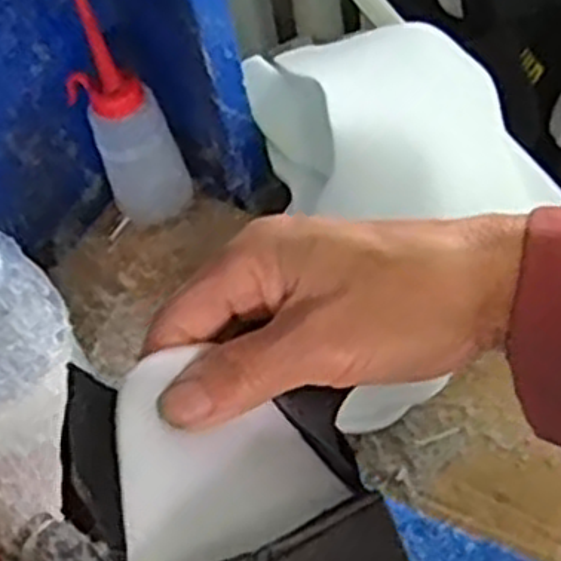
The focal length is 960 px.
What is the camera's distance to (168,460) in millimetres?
338

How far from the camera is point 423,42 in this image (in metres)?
0.645

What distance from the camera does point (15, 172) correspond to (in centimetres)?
62.0

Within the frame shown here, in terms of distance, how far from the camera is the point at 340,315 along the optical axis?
318 mm

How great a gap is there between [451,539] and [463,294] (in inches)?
9.28

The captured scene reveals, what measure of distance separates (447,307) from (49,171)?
1.302 feet

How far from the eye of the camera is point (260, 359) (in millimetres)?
325

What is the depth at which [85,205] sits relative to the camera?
0.679 m

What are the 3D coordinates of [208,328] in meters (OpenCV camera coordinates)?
(-0.025, 0.017, 0.346)

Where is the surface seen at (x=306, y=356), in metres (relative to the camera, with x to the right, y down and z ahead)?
(0.009, 0.025, 0.322)

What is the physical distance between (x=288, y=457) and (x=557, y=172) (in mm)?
342

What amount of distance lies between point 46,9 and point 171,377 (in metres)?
0.331

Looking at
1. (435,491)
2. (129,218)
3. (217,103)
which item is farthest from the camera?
(129,218)

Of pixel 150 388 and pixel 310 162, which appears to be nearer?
pixel 150 388

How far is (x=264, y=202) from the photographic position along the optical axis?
665mm

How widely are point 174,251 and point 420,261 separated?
349 millimetres

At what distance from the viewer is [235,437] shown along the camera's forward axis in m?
0.346

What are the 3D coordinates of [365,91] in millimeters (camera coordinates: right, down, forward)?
(55, -122, 610)

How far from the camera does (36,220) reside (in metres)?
0.647

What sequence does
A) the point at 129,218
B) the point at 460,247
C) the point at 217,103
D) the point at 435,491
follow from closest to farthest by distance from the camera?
the point at 460,247
the point at 435,491
the point at 217,103
the point at 129,218

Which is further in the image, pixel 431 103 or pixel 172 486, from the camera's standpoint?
pixel 431 103

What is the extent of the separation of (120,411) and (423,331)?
10.6cm

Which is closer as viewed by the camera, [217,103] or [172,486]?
[172,486]
